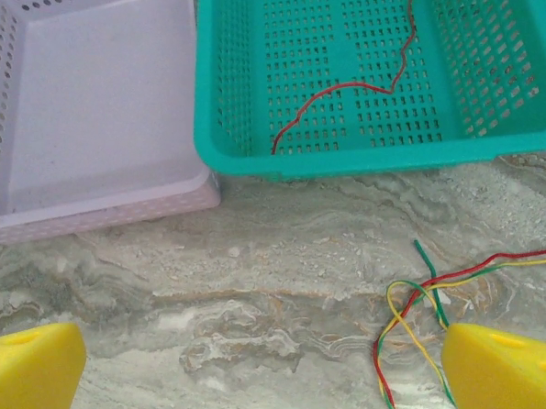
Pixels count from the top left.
Operator: L/R offset to the teal basket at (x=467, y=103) from the tips?
(A) 0.191 m right
(B) 0.191 m left
Robot: A
Operator: What is the depth gap between the gripper fingertips and the teal basket, along the approach direction only?
(A) 0.503 m
(B) 0.274 m
(C) 0.150 m
(D) 0.923 m
Robot: B
Operator: From the wrist camera's point of view, how high or low is the teal basket relative to the gripper's aim? (Unit: meters)
Robot: 0.018 m up
